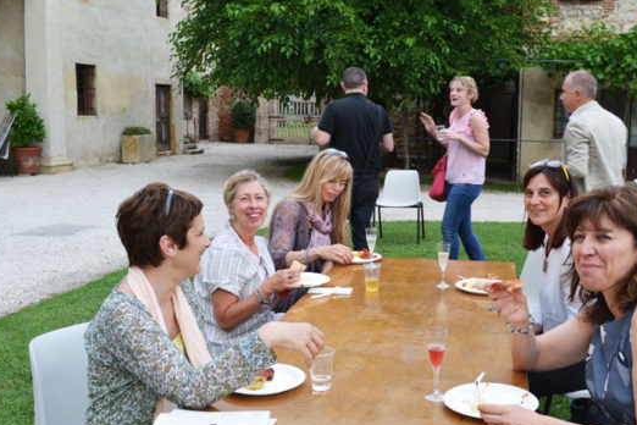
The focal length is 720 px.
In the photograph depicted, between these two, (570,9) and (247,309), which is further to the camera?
(570,9)

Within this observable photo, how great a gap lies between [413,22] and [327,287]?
11.8 metres

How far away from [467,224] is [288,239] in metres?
2.74

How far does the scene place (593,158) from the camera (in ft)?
17.4

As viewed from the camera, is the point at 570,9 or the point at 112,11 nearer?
the point at 570,9

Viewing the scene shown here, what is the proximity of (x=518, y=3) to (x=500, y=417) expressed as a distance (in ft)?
50.1

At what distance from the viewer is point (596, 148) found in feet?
17.3

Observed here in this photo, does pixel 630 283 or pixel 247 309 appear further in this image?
pixel 247 309

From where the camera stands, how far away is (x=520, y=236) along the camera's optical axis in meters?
9.66

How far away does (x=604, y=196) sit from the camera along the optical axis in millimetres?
2034

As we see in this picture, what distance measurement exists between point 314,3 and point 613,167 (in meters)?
9.49

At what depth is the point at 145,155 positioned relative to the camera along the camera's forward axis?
21.5m

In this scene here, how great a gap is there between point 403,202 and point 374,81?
20.7 feet

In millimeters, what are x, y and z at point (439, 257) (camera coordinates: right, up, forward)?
(613, -225, 3621)

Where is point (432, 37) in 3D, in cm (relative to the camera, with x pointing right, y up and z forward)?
(226, 346, 1431)

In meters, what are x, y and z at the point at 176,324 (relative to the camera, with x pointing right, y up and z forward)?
(-0.48, -0.38, 2.46)

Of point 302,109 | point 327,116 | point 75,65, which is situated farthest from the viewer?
point 302,109

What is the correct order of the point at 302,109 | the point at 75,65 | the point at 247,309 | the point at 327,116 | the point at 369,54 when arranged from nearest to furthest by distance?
1. the point at 247,309
2. the point at 327,116
3. the point at 369,54
4. the point at 75,65
5. the point at 302,109

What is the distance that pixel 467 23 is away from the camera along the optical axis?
1514cm

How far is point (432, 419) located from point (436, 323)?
3.29 ft

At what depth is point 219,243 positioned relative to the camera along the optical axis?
347cm

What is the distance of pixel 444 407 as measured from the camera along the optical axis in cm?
205

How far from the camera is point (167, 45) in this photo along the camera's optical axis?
23.3 metres
